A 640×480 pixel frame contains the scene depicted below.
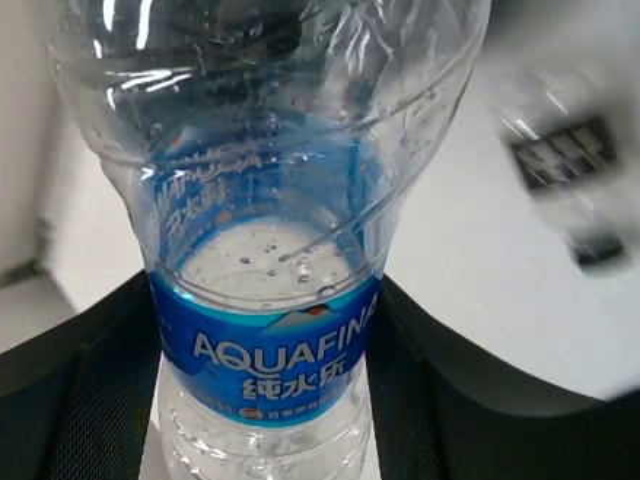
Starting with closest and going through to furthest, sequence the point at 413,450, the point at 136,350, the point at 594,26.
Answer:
the point at 413,450, the point at 136,350, the point at 594,26

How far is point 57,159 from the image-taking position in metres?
0.920

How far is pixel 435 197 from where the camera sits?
1.641 ft

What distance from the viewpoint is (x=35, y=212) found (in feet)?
3.257

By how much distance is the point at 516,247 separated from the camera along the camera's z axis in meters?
0.467

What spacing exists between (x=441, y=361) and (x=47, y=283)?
121.1cm

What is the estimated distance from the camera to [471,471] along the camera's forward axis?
6.4cm

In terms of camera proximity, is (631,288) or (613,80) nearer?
(613,80)

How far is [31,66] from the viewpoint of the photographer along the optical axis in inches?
28.54

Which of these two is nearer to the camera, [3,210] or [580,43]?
[580,43]

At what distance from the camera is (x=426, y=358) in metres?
0.088

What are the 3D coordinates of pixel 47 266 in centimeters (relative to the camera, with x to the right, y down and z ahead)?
(-55.2, 5.3, 112.8)

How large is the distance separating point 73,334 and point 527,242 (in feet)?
1.375

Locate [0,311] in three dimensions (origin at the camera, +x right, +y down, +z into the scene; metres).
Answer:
(-0.611, 0.137, 1.064)

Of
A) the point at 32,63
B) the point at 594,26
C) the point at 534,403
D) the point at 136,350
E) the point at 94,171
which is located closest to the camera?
the point at 534,403

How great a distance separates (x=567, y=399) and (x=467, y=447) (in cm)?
1.4

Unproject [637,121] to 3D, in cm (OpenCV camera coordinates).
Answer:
(20.9, -7.8, 38.0)

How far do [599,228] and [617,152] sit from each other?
0.056m

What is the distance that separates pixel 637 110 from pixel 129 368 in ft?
1.242

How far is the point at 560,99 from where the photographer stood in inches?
15.97

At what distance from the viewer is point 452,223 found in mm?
497

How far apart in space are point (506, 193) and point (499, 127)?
5.2cm

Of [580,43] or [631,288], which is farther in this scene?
[631,288]
